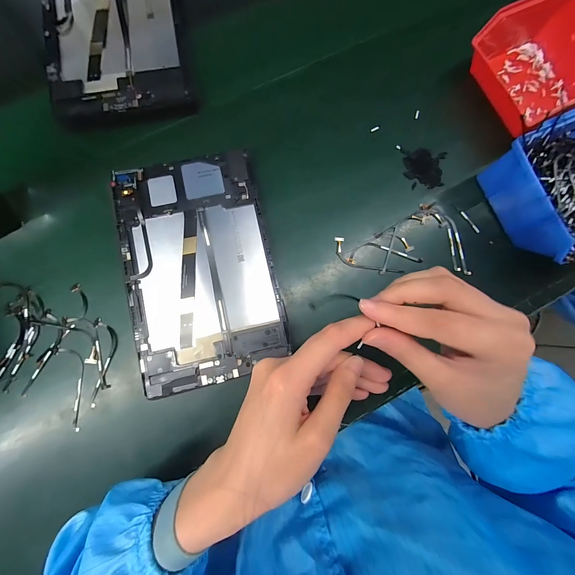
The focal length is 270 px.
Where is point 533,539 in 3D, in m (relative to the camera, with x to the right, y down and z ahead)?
(0.183, 0.187, 0.202)

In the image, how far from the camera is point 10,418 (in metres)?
0.28

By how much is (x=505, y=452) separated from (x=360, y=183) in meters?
0.28

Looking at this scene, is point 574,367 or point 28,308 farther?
point 574,367

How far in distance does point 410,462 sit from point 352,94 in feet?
1.40

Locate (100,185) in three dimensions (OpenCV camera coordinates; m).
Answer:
(-0.203, -0.111, 0.294)

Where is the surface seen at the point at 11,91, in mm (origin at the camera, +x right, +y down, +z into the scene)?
(-330, -234, 325)

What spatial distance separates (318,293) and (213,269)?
4.57 inches

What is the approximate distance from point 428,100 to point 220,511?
1.504ft

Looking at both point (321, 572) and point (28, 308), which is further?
point (28, 308)

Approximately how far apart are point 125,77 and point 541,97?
1.655ft

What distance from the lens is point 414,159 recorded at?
1.069 ft

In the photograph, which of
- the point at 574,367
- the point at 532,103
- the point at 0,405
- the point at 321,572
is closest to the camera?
the point at 321,572

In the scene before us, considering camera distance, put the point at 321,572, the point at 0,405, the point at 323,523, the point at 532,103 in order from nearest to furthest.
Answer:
1. the point at 321,572
2. the point at 323,523
3. the point at 0,405
4. the point at 532,103

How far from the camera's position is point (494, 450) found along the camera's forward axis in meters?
0.18

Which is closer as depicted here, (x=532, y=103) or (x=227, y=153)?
(x=227, y=153)

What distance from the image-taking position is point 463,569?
174 millimetres

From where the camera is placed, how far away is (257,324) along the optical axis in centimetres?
27.8

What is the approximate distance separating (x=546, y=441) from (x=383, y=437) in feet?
0.54

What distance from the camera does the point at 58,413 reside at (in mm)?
275

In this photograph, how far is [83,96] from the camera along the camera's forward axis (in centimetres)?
29.9

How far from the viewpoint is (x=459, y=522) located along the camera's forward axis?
7.80 inches

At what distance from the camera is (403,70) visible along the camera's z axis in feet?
1.12
